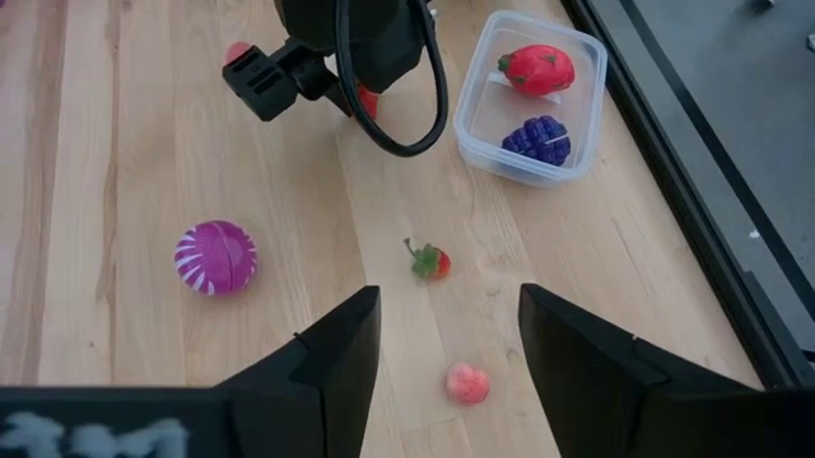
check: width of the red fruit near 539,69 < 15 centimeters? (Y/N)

Y

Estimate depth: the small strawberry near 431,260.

roughly 33.2 centimeters

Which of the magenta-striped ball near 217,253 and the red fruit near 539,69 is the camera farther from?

the red fruit

